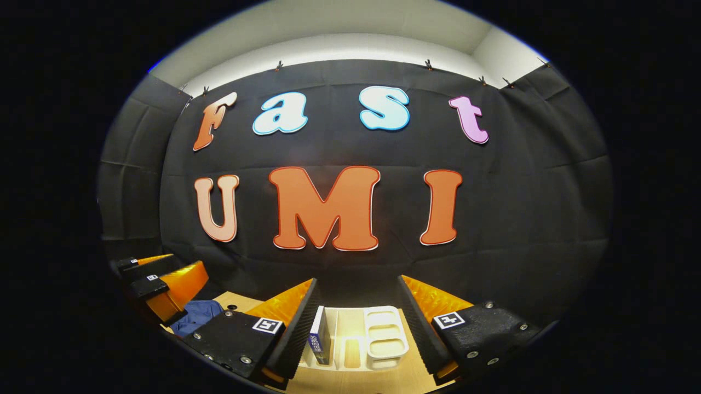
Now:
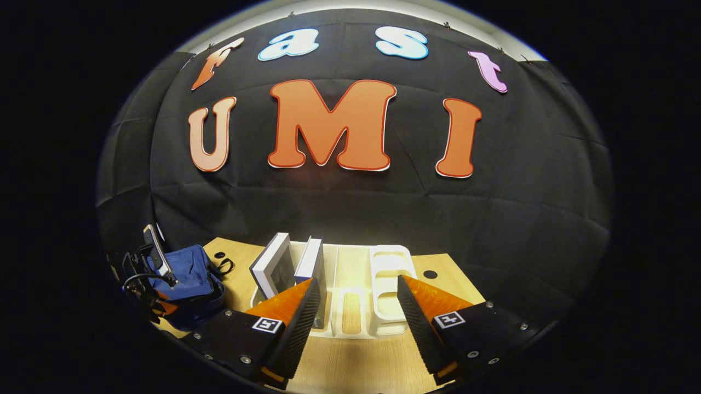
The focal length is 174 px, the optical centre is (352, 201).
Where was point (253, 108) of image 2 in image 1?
[255, 189]
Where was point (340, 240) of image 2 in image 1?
[339, 305]
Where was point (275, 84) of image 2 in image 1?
[272, 169]
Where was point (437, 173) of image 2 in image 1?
[421, 244]
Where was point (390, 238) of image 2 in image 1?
[382, 301]
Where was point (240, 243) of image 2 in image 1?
[250, 299]
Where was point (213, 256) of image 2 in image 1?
[226, 307]
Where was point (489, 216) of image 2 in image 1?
[477, 267]
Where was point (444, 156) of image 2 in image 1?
[427, 228]
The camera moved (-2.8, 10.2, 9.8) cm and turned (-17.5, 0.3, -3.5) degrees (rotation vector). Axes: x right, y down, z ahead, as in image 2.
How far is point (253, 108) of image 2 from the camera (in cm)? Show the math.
Match in image 1: (255, 189)
Lens distortion: too large to triangulate
Depth ≈ 39.1 cm
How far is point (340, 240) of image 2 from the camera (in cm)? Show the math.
Match in image 1: (339, 305)
Lens distortion: too large to triangulate
Depth ≈ 58.6 cm
